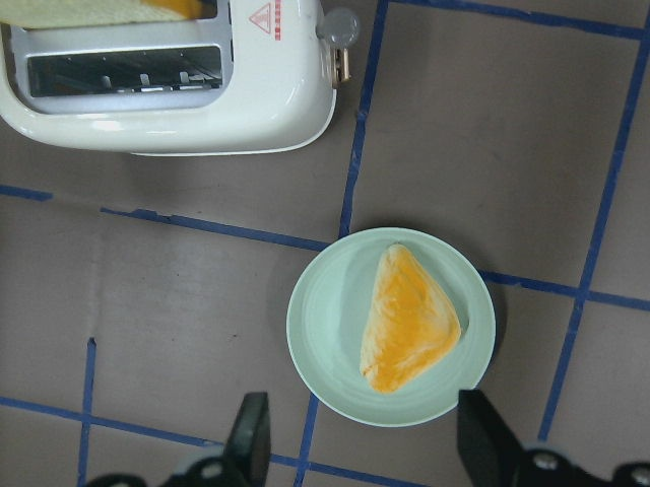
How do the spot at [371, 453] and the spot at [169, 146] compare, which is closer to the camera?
spot at [169, 146]
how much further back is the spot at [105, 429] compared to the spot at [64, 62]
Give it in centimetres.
20.6
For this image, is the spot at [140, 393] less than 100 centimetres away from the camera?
Yes.
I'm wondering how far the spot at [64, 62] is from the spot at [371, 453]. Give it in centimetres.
45.1
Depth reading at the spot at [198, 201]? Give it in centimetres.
47.1
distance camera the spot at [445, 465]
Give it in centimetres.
49.4
